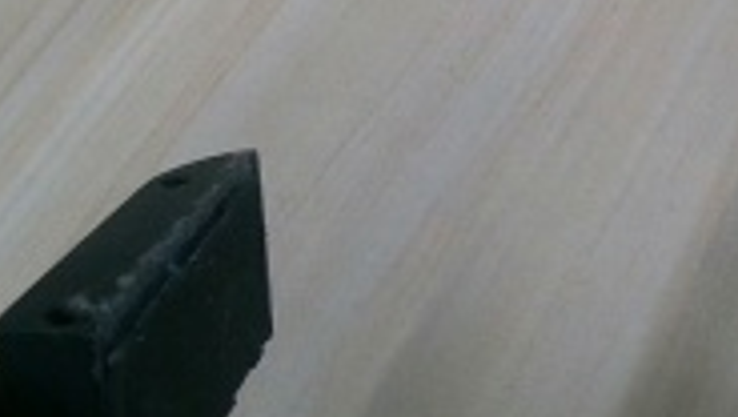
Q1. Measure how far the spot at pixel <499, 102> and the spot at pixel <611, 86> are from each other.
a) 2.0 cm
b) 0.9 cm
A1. a

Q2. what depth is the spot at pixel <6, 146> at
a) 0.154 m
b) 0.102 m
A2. a

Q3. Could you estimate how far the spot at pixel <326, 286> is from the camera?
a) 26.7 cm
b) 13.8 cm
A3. b

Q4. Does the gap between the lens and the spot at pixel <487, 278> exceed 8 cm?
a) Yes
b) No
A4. a

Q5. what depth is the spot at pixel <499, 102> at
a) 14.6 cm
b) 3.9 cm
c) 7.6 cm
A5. a

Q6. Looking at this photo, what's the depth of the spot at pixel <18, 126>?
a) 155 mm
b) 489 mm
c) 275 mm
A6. a

